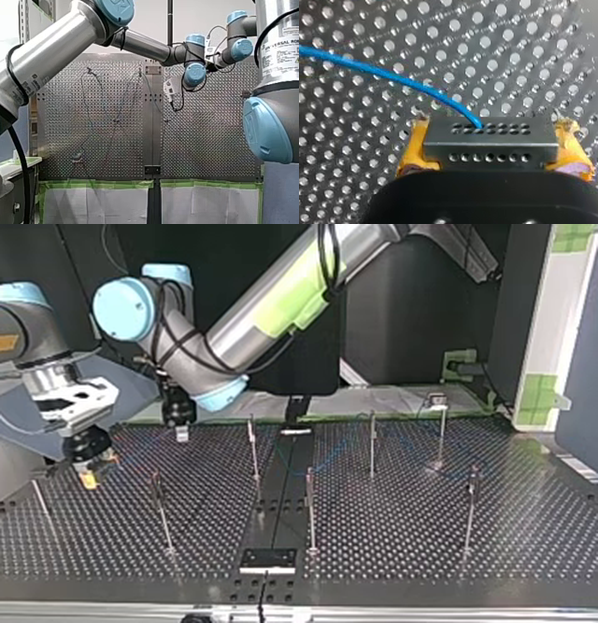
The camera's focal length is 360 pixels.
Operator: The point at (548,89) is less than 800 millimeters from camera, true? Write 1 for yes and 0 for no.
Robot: 1
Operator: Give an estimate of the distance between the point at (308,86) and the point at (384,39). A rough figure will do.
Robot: 95 millimeters
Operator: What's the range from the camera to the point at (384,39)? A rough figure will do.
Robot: 348 millimeters
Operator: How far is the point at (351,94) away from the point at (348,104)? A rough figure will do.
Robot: 10 millimeters
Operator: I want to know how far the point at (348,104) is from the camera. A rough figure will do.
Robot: 377 millimeters
